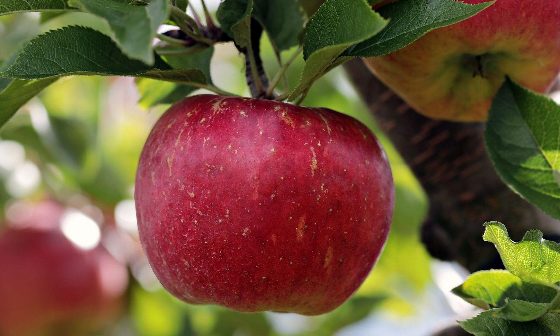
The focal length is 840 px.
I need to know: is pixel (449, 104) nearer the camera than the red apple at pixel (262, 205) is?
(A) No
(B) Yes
(A)
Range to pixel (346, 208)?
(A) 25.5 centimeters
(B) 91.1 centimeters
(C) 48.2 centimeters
(A)
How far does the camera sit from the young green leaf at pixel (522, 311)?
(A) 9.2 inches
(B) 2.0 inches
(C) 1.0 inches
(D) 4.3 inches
(A)
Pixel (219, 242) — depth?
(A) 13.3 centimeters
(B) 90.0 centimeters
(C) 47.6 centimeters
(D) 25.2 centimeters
(D)
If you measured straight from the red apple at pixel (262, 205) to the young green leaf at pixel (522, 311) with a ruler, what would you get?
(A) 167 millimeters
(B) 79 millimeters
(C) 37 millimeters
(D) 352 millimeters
(B)
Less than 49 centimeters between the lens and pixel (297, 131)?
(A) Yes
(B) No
(A)
